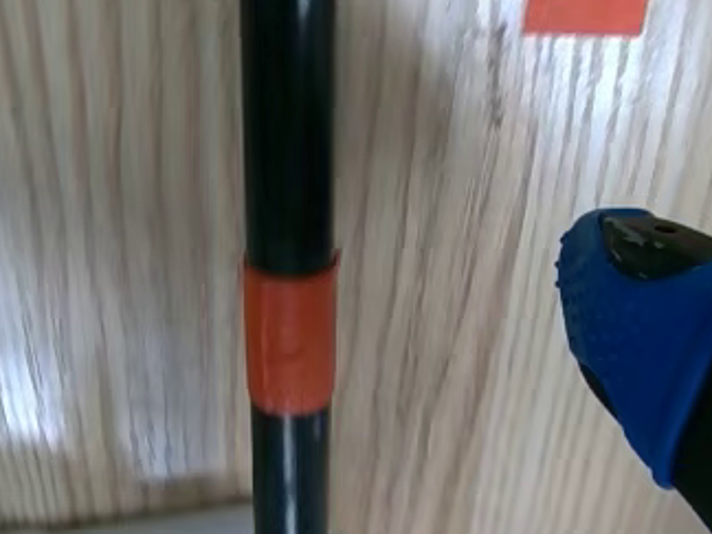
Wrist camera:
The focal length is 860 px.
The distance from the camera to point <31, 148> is 11.6 centimeters.
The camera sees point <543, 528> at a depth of 19.9 centimeters.
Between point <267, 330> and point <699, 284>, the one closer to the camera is point <699, 284>.
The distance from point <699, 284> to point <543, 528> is 12.5 centimeters.
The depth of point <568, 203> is 14.8 centimeters.
